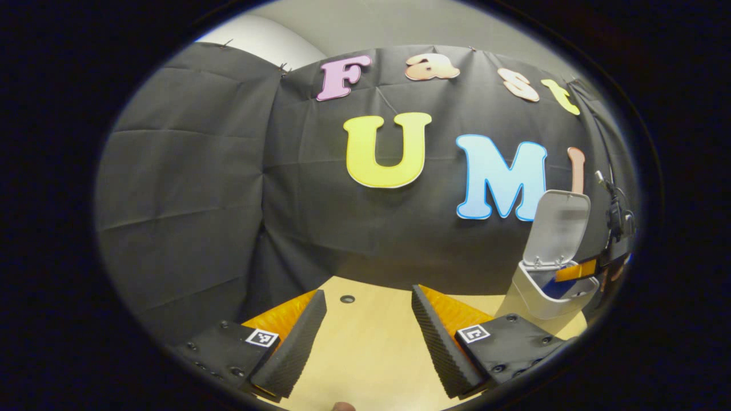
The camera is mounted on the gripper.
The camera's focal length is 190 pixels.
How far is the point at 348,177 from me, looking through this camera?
The point at 348,177 lies at roughly 27.4 inches from the camera.

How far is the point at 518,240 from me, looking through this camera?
The point at 518,240 lies at roughly 19.4 inches from the camera.

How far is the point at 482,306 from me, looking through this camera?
The point at 482,306 lies at roughly 19.9 inches from the camera.

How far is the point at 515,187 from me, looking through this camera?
The point at 515,187 lies at roughly 18.9 inches from the camera.

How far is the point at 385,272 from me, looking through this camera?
The point at 385,272 lies at roughly 27.6 inches from the camera.

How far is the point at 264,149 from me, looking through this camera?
The point at 264,149 lies at roughly 33.1 inches from the camera.

